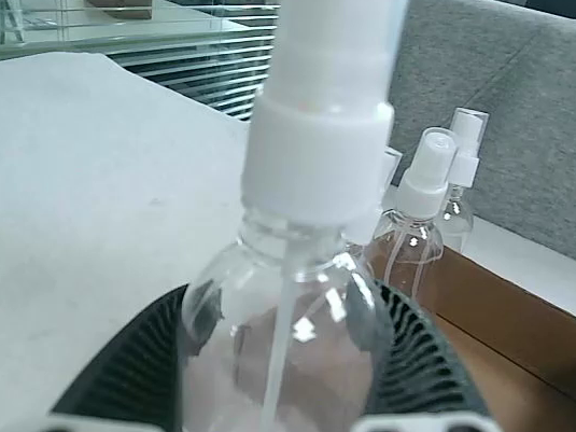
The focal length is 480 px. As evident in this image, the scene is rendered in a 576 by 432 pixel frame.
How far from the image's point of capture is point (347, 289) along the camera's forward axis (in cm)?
9.9

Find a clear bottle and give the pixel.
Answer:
(281, 360)

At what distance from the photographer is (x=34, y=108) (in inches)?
21.86

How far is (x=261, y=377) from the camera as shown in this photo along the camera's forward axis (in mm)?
95

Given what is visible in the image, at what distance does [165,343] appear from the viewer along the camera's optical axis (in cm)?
10.2

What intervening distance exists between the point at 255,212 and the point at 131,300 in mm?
282

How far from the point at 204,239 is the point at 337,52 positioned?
1.170ft

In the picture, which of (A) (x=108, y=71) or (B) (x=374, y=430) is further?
(A) (x=108, y=71)

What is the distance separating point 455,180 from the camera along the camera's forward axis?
0.292 meters

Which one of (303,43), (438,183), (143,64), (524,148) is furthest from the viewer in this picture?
(143,64)

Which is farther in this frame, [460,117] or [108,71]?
[108,71]

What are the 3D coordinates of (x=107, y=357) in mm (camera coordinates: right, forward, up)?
(-34, 92, -27)

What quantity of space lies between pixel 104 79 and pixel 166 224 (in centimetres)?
34.1

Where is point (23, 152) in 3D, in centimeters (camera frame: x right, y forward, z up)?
(-25.6, 47.3, 6.2)

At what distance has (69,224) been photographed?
40.1 cm

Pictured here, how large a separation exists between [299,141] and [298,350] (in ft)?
0.135

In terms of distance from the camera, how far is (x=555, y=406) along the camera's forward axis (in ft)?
1.034

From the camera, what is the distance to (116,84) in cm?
65.8
